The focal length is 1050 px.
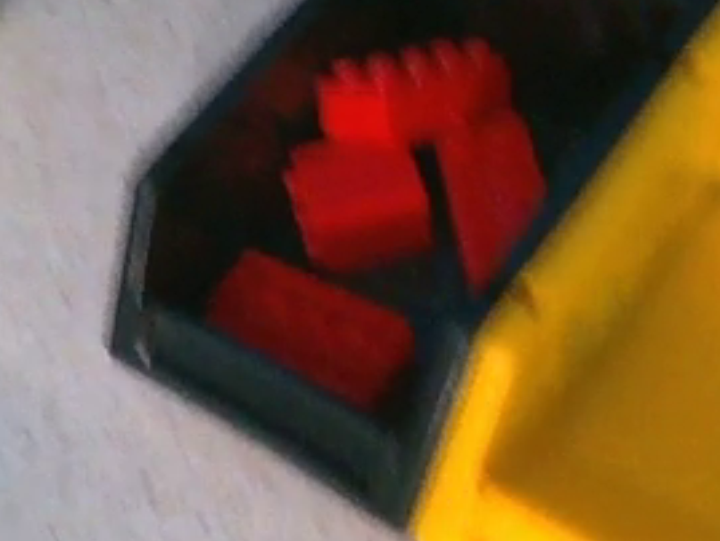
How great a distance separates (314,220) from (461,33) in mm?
91

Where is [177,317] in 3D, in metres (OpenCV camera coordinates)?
(-0.058, 0.015, 0.327)

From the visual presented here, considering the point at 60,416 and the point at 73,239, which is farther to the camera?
the point at 73,239

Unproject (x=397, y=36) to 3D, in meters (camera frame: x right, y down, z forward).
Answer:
(0.013, -0.084, 0.393)

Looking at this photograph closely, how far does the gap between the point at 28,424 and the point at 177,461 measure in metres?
0.060

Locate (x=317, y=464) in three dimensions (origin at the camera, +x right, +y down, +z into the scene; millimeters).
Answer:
(-13, 57, 306)

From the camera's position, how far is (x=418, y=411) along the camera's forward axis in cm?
28.2

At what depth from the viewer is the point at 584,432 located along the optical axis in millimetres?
331

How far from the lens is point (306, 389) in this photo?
30.7 centimetres

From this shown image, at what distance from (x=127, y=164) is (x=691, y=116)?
0.220m

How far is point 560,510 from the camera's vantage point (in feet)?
1.041

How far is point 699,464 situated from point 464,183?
0.119m

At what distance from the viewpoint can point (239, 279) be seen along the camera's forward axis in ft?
1.171

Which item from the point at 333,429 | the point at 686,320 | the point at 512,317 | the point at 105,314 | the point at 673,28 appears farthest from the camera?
the point at 105,314

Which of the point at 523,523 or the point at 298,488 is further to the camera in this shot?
the point at 298,488

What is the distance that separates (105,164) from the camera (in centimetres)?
42.9

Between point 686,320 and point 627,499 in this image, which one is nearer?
point 627,499

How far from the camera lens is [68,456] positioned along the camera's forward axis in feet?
1.166

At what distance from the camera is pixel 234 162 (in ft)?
1.129

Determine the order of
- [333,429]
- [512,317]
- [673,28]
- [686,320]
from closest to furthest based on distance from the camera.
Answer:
[512,317] → [333,429] → [673,28] → [686,320]

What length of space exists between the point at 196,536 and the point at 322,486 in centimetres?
4.4

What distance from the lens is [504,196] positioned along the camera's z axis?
36.2cm

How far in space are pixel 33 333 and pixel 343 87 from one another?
0.480 feet
